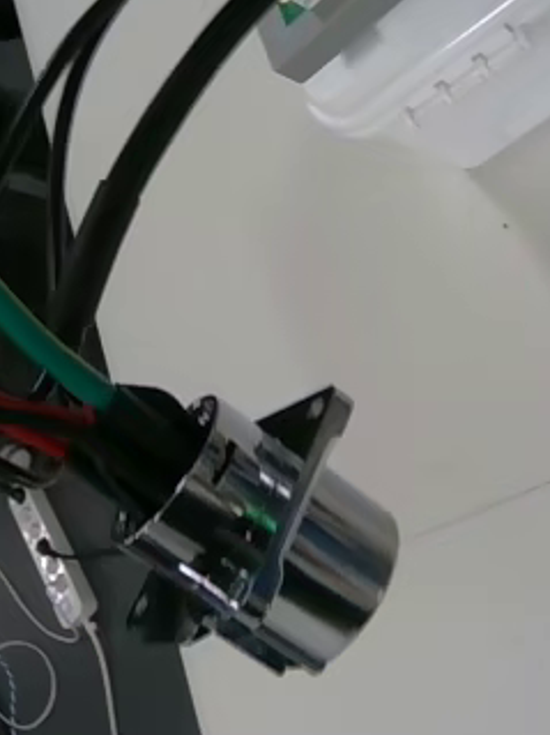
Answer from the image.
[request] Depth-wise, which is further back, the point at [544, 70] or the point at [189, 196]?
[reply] Of the point at [544, 70] and the point at [189, 196], the camera is farther from the point at [189, 196].
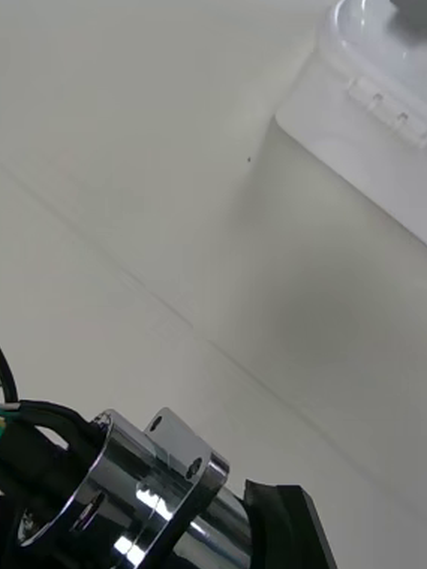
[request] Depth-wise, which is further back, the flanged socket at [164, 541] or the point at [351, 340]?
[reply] Of the flanged socket at [164, 541] and the point at [351, 340], the camera is farther from the point at [351, 340].
